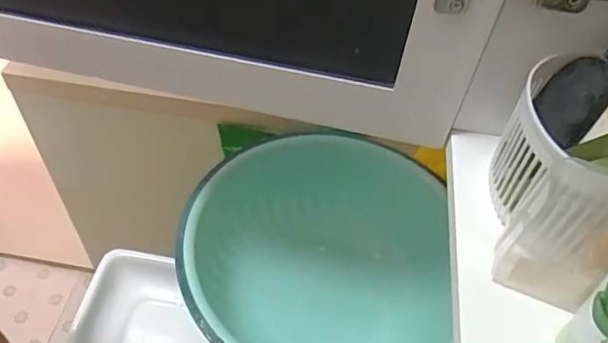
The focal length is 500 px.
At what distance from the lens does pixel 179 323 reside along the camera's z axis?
640 mm

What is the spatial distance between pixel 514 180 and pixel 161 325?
19.00 inches

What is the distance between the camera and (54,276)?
148.3 centimetres

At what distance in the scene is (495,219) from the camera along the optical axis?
13.57 inches

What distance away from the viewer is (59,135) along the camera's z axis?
92.0 centimetres

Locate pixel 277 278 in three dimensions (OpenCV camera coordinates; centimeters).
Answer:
(-3.5, 14.0, 64.6)

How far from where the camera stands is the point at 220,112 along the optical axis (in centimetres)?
85.3

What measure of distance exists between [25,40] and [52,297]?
4.097 feet

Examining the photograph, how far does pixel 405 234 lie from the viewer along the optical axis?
2.180 feet

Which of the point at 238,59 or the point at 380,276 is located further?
the point at 380,276

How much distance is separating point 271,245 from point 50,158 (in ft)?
1.854

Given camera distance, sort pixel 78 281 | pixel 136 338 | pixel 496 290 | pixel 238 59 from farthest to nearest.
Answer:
1. pixel 78 281
2. pixel 136 338
3. pixel 238 59
4. pixel 496 290

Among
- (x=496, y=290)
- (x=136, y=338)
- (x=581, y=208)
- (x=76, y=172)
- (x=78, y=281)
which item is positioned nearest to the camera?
(x=581, y=208)

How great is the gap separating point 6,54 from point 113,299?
332 mm

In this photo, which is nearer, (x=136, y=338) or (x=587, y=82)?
(x=587, y=82)

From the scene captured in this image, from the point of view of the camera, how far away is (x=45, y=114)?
890 mm

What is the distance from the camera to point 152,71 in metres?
0.426

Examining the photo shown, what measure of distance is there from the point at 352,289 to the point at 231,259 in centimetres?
16.1

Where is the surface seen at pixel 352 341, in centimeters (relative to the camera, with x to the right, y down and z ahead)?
(5.8, 20.9, 61.0)

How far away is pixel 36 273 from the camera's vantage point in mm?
1478

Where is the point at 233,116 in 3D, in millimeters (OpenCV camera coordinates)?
(-122, -92, 848)

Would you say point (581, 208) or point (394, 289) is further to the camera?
point (394, 289)

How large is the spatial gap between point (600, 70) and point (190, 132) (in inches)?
27.02
